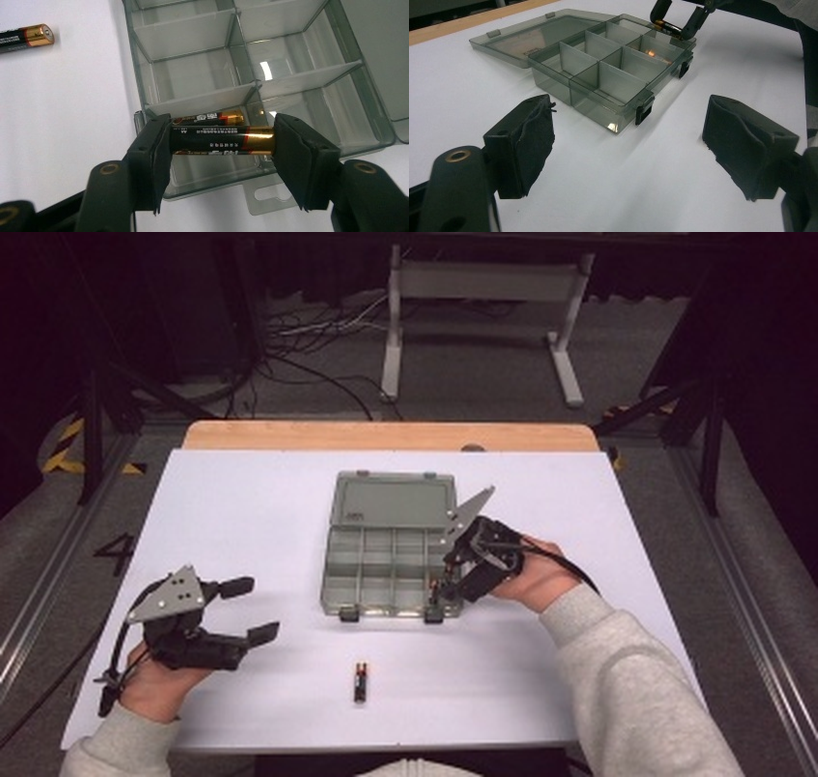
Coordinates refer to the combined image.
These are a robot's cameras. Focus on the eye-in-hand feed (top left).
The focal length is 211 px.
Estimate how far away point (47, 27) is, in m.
0.163
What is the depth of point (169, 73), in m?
0.161
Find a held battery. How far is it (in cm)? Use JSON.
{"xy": [219, 140], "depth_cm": 8.4}
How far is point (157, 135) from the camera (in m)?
0.075
